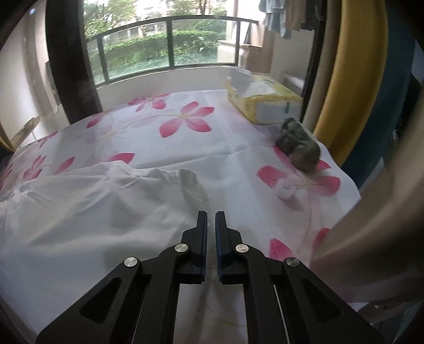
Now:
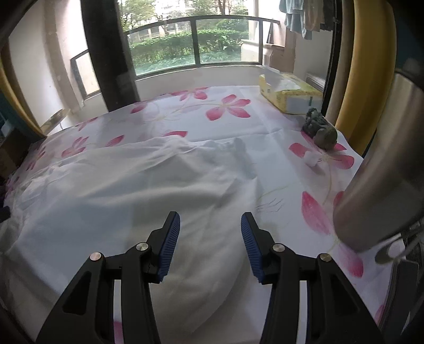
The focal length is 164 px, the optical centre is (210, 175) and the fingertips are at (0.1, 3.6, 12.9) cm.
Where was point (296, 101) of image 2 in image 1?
[269, 108]
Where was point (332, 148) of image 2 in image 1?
[313, 169]
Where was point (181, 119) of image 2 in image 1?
[132, 136]
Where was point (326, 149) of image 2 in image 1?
[306, 171]
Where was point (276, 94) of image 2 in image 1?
[244, 100]
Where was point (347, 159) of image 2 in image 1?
[332, 181]
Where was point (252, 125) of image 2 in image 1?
[213, 142]
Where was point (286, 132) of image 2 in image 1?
[254, 150]
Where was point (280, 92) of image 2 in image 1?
[248, 98]
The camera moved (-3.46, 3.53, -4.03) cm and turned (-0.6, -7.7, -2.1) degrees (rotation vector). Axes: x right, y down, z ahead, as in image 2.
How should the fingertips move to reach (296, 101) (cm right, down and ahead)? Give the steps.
Match in image 1: (269, 108)
Lens distortion: too large to triangulate
Estimated depth ≈ 23.4 cm
Right of the camera ≈ 14.8 cm
Down from the camera ≈ -13.0 cm
Offset = (right, down, depth) − fingertips = (14.8, -13.0, 23.4) − (0.1, 3.6, 12.9) = (14.7, -16.6, 10.5) cm
Between the fingers? no
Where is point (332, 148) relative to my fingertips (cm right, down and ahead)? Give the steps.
Match in image 1: (313, 169)
Lens distortion: too large to triangulate
Estimated depth ≈ 19.0 cm
Right of the camera ≈ 17.9 cm
Down from the camera ≈ -4.0 cm
Offset = (right, down, depth) − fingertips = (17.9, -4.0, 19.0) − (0.1, 3.6, 12.9) = (17.8, -7.6, 6.1) cm
Between the fingers? no
